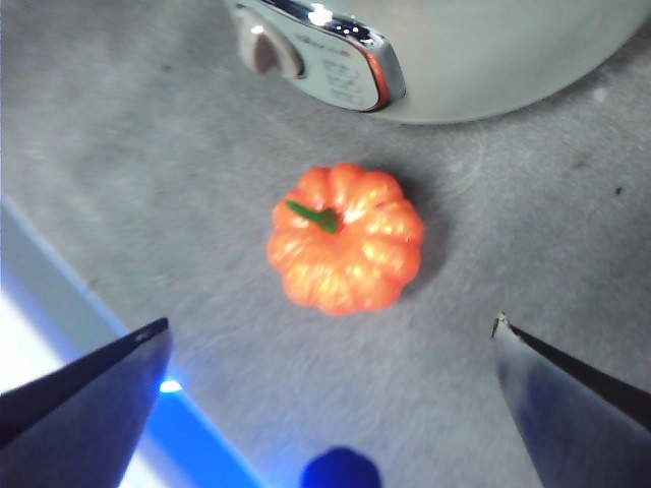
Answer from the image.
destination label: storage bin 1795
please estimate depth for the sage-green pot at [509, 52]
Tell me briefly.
Around 18.7 cm.

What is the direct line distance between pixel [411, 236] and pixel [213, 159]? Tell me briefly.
Just about 15.3 cm.

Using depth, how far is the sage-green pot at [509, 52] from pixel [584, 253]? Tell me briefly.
Roughly 12.4 cm.

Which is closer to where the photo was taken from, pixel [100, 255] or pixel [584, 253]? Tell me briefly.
Looks like pixel [584, 253].

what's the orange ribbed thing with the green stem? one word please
pumpkin

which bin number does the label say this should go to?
it should go to bin 1795.

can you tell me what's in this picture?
a small shiny orange pumpkin sits on a grey surface between two gripper fingers, next to a pale rounded appliance with a knob and a bright blue-lit strip.

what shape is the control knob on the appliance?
it's roundish with a raised grip across the middle.

